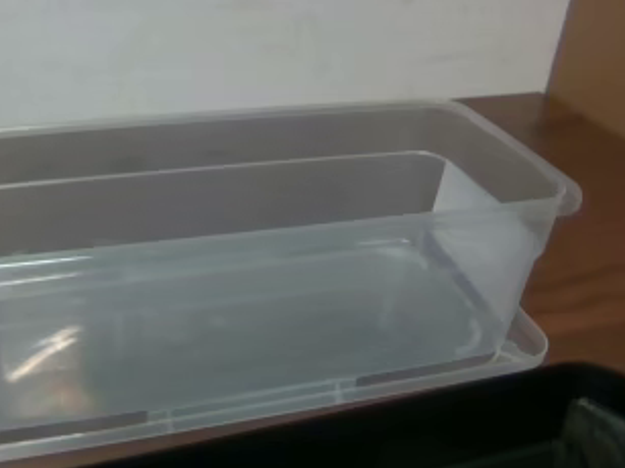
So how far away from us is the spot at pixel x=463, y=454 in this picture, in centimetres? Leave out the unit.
30.0

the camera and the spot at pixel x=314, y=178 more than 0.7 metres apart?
no

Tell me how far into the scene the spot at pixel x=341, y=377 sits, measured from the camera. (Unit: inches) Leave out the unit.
13.2

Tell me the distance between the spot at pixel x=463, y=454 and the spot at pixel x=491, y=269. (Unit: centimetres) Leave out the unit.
9.0

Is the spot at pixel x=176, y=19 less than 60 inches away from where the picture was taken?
yes

